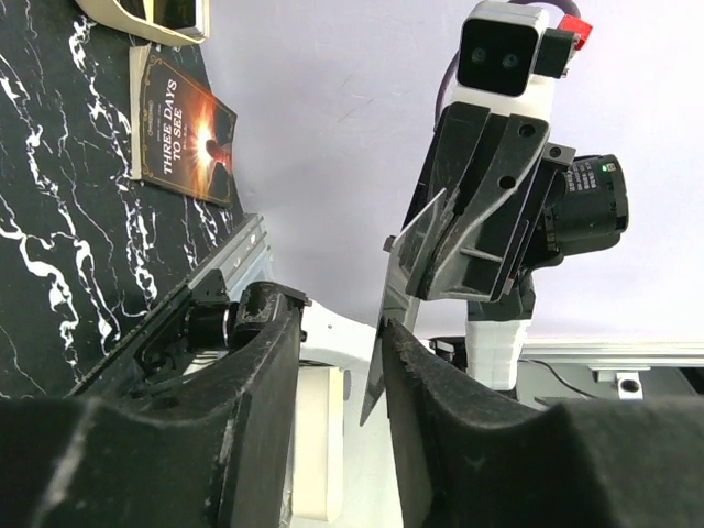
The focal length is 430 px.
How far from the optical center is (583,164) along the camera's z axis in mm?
297

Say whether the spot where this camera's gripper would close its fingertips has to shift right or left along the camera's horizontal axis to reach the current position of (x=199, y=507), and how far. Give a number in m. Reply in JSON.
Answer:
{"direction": "left", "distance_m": 0.019}

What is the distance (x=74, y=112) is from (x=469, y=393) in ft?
1.437

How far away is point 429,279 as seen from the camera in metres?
0.182

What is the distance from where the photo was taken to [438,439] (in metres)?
0.063

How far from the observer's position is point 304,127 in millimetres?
682

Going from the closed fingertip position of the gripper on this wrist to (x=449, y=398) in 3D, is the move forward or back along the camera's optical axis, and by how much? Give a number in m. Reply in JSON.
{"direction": "back", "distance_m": 0.074}

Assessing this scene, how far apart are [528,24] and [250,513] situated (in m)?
0.253

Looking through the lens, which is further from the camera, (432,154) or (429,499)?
(432,154)

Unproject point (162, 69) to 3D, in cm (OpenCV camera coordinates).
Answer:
(-20.6, -22.3, 48.4)

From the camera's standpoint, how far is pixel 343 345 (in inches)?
20.13

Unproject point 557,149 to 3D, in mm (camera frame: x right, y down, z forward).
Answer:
(120, -67, 242)

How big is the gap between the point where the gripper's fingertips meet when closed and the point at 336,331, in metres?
0.371

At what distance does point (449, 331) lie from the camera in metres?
0.797

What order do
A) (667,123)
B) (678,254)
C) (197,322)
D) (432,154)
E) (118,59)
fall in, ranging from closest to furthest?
(432,154)
(118,59)
(197,322)
(667,123)
(678,254)

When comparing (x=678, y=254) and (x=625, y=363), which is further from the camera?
(x=625, y=363)

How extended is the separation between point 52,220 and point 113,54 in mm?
195

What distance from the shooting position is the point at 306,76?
0.644 metres

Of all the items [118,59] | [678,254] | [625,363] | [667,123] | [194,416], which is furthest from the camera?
[625,363]

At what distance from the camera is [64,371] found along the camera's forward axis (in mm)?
362

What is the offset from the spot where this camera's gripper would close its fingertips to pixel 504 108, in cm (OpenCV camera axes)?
(9.5, -11.1, 10.0)

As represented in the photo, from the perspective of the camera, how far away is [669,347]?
75.3 cm

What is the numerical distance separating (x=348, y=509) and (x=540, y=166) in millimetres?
859

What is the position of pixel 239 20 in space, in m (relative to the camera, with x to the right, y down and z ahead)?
(-0.153, -0.360, 0.623)

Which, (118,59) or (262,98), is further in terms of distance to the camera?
(262,98)

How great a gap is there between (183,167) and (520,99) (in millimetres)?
418

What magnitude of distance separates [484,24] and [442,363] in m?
0.212
